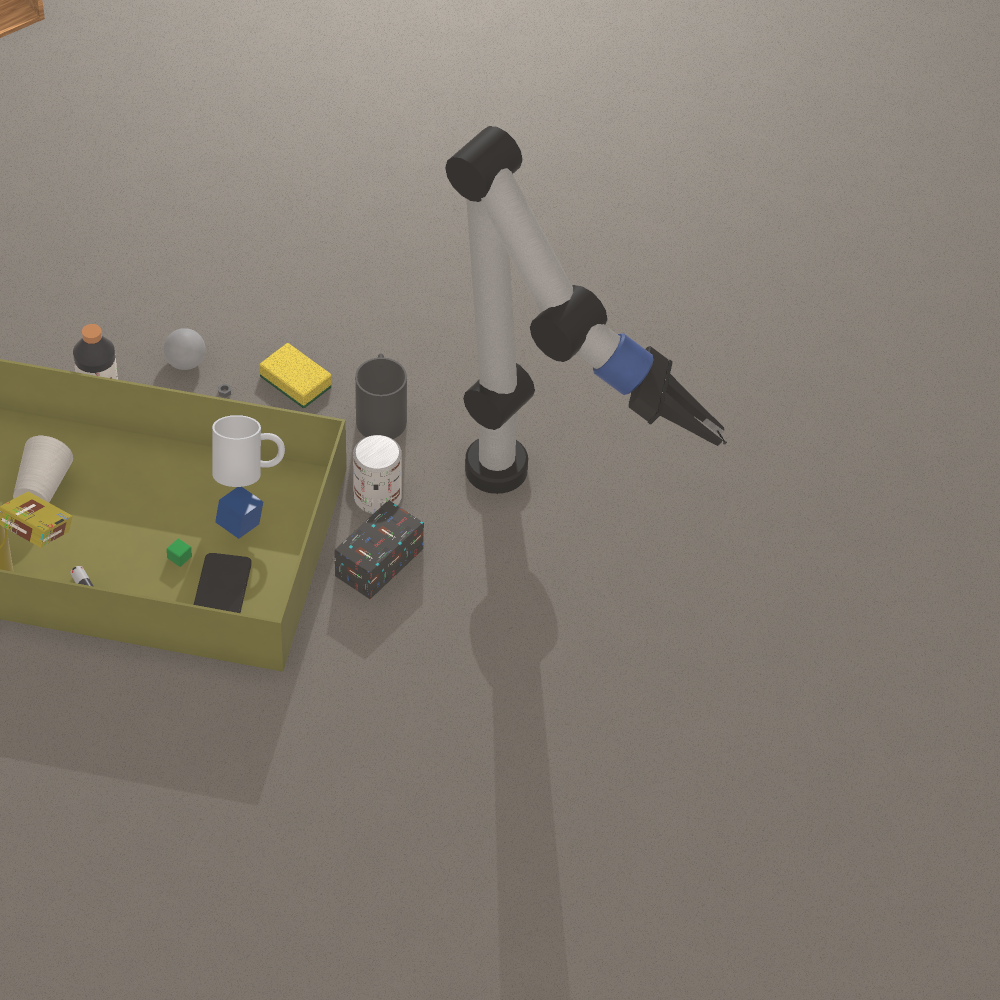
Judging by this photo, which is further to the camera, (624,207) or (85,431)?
(624,207)

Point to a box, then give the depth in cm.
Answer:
(379, 549), 463.8 cm

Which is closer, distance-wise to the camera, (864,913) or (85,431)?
(864,913)

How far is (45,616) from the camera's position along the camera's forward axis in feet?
15.056

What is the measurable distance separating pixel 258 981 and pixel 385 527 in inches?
30.27

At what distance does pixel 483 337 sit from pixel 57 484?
2.332 ft

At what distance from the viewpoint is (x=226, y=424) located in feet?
15.448

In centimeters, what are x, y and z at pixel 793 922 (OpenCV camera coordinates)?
(41.2, 59.2, 432.1)

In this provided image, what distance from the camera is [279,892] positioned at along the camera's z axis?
4331 millimetres

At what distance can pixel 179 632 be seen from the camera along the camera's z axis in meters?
4.549

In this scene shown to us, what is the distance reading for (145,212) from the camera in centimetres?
516.1

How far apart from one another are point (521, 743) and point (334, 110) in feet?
4.453

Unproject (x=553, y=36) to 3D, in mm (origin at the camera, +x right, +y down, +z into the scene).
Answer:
(95, -821, 5459)

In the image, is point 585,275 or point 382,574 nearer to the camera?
point 382,574

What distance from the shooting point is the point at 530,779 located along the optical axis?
446.1cm

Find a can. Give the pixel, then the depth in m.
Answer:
(377,472), 4.681 m

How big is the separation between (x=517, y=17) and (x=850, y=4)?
60.0cm

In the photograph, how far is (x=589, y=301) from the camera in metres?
4.293

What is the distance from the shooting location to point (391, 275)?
200.17 inches
